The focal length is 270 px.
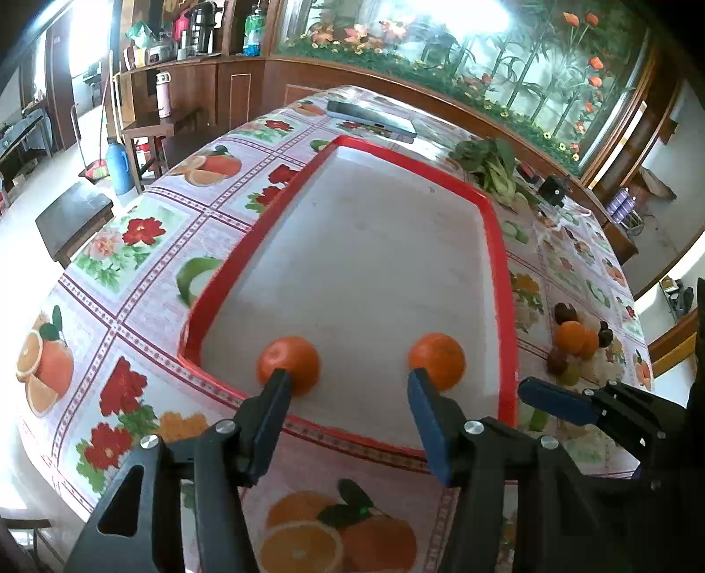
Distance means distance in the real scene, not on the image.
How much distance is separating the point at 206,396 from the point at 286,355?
0.06m

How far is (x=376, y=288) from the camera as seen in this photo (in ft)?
0.66

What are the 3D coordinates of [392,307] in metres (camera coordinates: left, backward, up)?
(-0.032, -0.196, -0.003)

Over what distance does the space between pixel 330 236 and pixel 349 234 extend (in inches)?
0.67

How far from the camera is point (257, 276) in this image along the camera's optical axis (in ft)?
0.60

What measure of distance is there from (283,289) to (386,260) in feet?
0.29

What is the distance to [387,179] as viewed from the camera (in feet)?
0.96

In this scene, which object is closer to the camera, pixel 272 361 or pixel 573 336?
pixel 272 361

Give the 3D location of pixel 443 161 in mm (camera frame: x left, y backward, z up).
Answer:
(-156, -381, 234)

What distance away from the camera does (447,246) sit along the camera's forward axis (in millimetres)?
252

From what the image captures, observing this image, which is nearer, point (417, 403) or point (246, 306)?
point (417, 403)

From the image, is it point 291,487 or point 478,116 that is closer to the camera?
point 291,487

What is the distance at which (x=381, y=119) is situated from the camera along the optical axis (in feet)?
1.30

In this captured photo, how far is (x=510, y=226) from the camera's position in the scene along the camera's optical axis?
0.32 m

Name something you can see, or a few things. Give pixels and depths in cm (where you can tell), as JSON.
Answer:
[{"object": "red-rimmed tray", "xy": [500, 247], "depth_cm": 23.4}, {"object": "dark stool", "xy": [72, 215]}, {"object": "flat dark case", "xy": [372, 119], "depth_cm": 38.8}]

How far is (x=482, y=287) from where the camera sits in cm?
23.4

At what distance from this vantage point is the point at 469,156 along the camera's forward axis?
38.1 centimetres

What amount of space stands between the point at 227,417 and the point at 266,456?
0.233 ft
